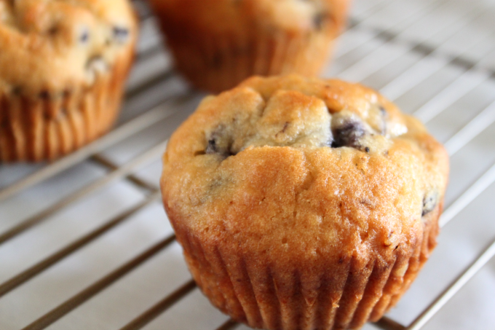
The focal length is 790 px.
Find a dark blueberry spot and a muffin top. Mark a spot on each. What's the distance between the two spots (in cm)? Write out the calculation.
Dark blueberry spot: at (348, 134), depth ≈ 20.4 cm
Muffin top: at (303, 171), depth ≈ 19.2 cm
Gap across the image ≈ 1.5 cm
Depth gap = 20.4 − 19.2 = 1.2 cm
Total distance = √(gap across the image² + depth gap²) = √(1.5² + 1.2²) = 1.9 cm
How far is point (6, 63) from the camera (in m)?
0.241
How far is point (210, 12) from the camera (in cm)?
28.1
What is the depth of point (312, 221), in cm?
18.7
